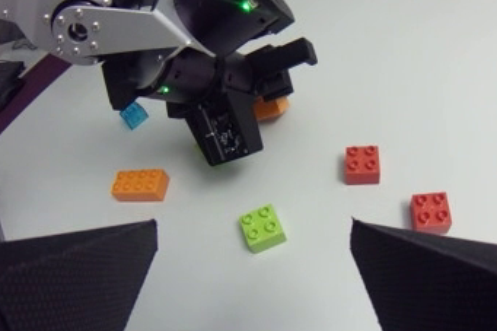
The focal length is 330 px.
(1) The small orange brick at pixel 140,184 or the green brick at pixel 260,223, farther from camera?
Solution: The small orange brick
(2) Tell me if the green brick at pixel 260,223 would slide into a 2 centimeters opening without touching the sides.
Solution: No
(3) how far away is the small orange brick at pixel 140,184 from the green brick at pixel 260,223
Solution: 14.5 centimeters
